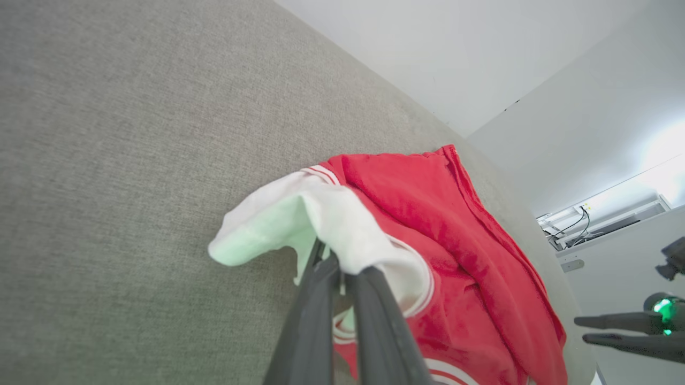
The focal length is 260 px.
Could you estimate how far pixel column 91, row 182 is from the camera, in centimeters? approx. 12.6 cm
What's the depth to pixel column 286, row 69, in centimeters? approx. 25.2 cm
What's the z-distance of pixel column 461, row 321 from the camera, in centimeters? approx. 22.6 cm
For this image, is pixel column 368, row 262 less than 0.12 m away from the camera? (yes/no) yes
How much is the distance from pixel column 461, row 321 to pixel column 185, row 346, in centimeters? approx. 21.1 cm
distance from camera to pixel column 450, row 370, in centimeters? approx. 20.1 cm
